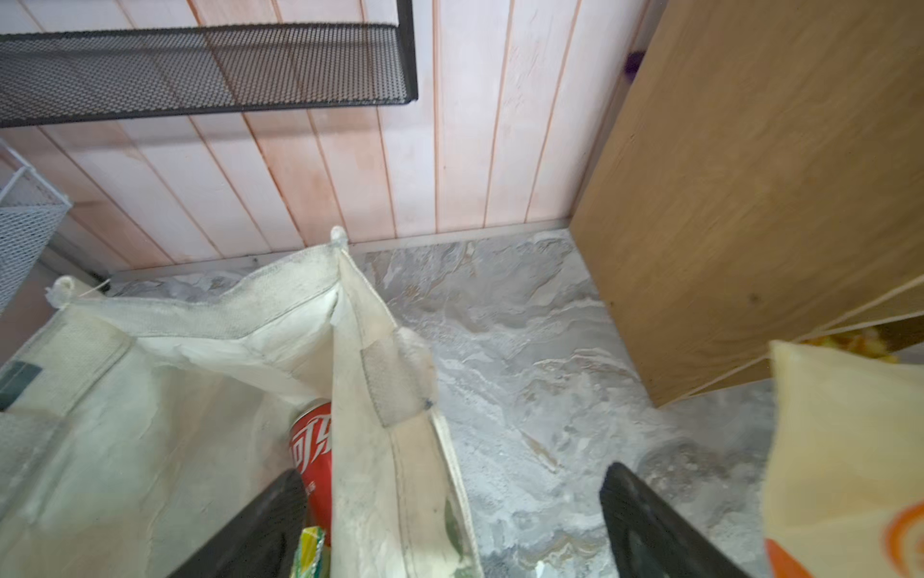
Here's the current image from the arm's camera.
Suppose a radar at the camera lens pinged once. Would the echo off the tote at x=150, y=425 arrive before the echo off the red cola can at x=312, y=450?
Yes
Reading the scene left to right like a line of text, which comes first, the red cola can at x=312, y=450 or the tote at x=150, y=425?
The tote
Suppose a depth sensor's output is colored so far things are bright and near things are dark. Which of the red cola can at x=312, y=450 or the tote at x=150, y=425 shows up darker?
The tote
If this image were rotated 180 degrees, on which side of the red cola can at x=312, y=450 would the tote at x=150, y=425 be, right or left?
Right
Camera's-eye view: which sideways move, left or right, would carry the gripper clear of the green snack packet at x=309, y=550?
Right
